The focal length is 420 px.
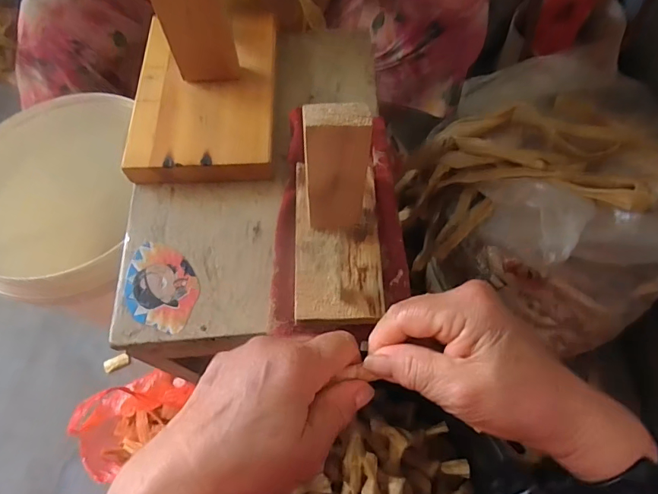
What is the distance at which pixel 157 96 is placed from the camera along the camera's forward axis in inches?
16.13

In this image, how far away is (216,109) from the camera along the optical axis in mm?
403

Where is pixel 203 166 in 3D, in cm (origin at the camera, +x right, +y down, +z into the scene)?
(-11.3, -7.3, 37.9)

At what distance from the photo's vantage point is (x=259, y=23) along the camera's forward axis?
0.45 m

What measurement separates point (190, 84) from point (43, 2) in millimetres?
291

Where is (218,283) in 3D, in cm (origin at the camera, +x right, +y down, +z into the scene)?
(-9.3, 3.0, 35.6)

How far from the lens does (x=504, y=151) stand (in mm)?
563

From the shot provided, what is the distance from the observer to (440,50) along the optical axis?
53.4 centimetres

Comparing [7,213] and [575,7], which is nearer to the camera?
[7,213]

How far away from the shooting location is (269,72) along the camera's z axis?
423 mm

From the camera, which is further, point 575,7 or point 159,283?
point 575,7

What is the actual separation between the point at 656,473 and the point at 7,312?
92.6 centimetres

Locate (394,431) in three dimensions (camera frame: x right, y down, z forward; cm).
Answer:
(6.9, 19.3, 44.3)

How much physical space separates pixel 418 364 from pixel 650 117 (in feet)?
2.17

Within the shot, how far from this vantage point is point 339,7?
0.60 m

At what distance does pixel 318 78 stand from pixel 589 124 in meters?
0.43

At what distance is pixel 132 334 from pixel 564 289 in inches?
19.61

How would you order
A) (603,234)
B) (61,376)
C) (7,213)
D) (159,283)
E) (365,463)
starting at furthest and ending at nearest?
(61,376) → (7,213) → (603,234) → (365,463) → (159,283)

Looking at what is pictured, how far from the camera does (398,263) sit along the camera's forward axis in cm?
35.7

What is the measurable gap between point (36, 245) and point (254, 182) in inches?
17.32

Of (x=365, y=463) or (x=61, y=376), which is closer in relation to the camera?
(x=365, y=463)

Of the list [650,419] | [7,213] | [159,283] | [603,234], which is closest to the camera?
[159,283]

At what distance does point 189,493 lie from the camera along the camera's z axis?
18.0cm
